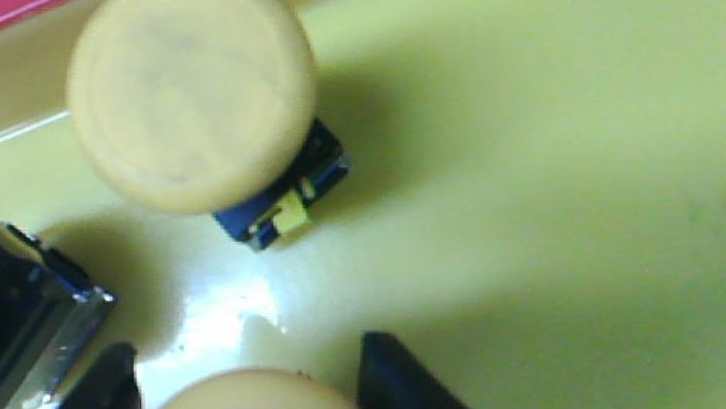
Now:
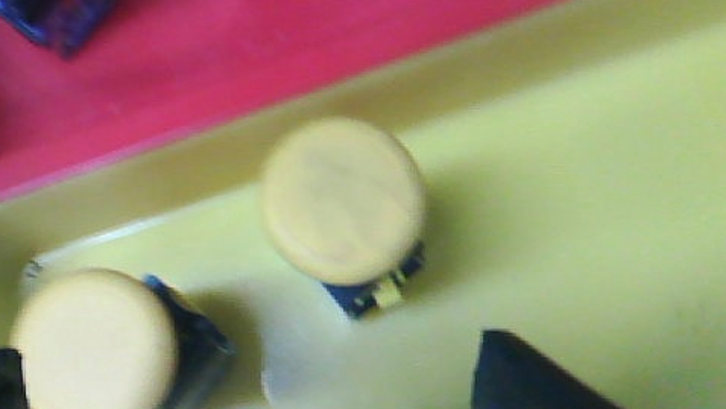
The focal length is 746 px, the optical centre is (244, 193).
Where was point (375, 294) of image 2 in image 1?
[275, 217]
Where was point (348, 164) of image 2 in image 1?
[191, 33]
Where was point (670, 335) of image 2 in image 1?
[672, 244]
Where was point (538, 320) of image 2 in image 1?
[500, 234]
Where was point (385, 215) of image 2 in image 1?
[247, 106]
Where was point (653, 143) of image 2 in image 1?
out of view
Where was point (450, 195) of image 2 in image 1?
[385, 79]
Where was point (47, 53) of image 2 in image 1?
out of view
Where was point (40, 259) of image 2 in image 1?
out of view
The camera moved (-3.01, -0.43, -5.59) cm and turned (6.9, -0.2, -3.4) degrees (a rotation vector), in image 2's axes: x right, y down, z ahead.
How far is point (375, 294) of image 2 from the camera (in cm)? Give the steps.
Same point in image 1: (275, 217)
Lens distortion: small
With the camera's turn undone = (275, 217) rotated by (-6.9, 0.2, 3.4) degrees = (274, 310)
Shift in x = 274 - 375 = -101 px
Pixels from centre = 274 - 244 = 30 px
Depth = (focal length * move right - pixels from centre * move ahead) / shift = (746 * (-3.01) - 30 * (-5.59)) / (-101) = (-2245.46 - (-167.7)) / (-101) = -2077.76 / (-101) = 20.6 cm
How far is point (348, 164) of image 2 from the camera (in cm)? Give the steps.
Same point in image 1: (191, 33)
Lens distortion: small
With the camera's turn undone = (191, 33) rotated by (-6.9, 0.2, 3.4) degrees = (201, 122)
Shift in x = 201 - 348 = -147 px
Pixels from centre = 201 - 244 = -43 px
Depth = (focal length * move right - pixels from centre * move ahead) / shift = (746 * (-3.01) - (-43) * (-5.59)) / (-147) = (-2245.46 - 240.37) / (-147) = -2485.83 / (-147) = 16.9 cm
